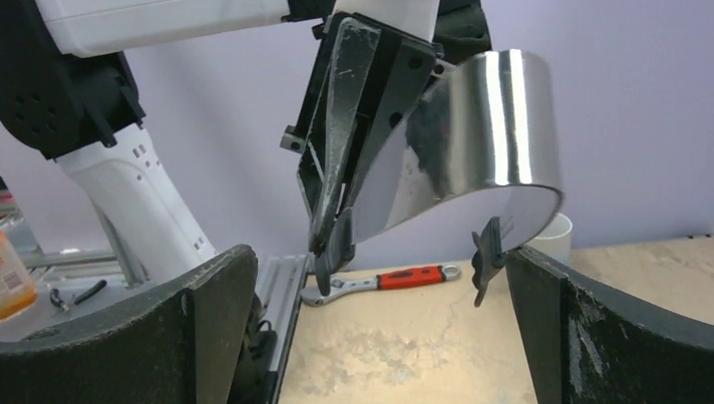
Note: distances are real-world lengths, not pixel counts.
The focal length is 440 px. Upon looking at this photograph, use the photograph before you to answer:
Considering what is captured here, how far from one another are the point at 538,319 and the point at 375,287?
58.5 centimetres

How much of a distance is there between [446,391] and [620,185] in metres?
0.473

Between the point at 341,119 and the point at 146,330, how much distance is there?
0.168 meters

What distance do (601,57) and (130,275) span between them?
838 millimetres

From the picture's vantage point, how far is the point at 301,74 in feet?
2.147

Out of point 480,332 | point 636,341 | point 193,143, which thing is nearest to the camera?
point 636,341

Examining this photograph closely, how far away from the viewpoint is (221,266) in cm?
12.5

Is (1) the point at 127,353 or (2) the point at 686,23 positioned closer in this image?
(1) the point at 127,353

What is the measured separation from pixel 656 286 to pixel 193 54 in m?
0.753

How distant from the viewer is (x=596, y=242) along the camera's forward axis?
0.757m

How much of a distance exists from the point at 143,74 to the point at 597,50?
2.202 ft

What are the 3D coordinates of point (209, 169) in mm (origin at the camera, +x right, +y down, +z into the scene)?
(-241, -52, 731)

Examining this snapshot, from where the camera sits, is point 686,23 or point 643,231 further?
point 643,231

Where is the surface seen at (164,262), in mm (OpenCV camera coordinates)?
(-183, 58, 427)

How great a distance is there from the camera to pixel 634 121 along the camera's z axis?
0.662 m

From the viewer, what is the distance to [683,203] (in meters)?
0.718

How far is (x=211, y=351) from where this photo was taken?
0.113 metres

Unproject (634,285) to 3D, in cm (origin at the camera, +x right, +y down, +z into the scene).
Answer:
(40.7, 12.2, 60.8)

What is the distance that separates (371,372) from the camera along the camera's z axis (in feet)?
1.781

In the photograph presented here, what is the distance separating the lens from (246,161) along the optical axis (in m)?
0.722

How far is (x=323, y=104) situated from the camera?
0.258 m

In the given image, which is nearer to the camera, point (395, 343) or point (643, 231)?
point (395, 343)

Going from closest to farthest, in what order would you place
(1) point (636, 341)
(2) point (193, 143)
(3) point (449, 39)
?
(1) point (636, 341) < (3) point (449, 39) < (2) point (193, 143)
